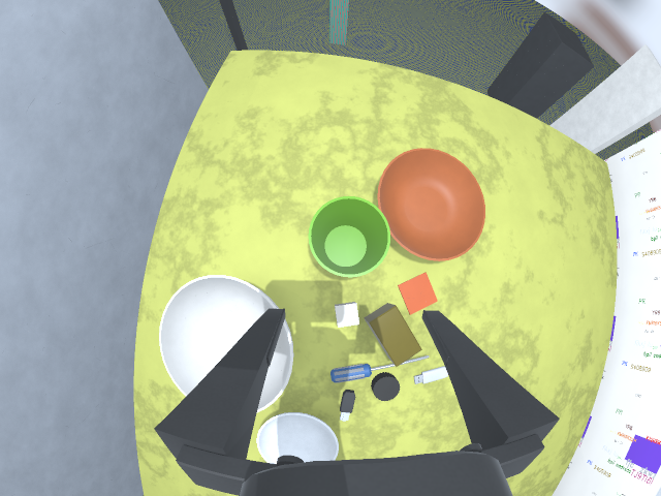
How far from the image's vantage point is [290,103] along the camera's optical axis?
0.397 meters

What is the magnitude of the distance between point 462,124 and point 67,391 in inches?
33.91

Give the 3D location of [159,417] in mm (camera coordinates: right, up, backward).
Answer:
(-290, -288, -321)

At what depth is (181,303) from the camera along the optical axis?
30.0 cm

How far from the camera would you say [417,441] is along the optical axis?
1.052 ft

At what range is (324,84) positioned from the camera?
0.403 metres

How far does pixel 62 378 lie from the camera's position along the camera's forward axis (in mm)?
251

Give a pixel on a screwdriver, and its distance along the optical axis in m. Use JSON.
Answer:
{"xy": [359, 371], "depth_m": 0.321}

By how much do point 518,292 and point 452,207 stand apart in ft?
0.600

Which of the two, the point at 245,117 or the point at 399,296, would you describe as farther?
the point at 245,117

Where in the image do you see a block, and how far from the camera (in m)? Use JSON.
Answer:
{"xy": [392, 334], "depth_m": 0.298}

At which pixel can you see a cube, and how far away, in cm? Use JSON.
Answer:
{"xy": [346, 314], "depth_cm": 32.3}

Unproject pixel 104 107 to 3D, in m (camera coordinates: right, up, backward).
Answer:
(-0.374, 0.232, -0.284)

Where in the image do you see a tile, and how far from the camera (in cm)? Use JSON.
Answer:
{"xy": [417, 292], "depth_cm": 35.2}

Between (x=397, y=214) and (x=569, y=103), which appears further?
(x=569, y=103)

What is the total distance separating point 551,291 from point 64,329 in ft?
2.773

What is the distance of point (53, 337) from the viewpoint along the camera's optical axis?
24.4 centimetres

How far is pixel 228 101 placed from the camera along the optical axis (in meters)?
0.399

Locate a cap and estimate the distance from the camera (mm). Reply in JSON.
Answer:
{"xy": [385, 386], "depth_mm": 317}

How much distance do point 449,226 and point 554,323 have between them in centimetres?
28.2

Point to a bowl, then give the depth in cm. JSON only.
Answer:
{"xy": [215, 330], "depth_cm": 34.1}

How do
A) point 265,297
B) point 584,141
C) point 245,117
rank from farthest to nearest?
point 584,141 → point 245,117 → point 265,297

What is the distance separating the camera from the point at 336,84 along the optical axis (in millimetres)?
403
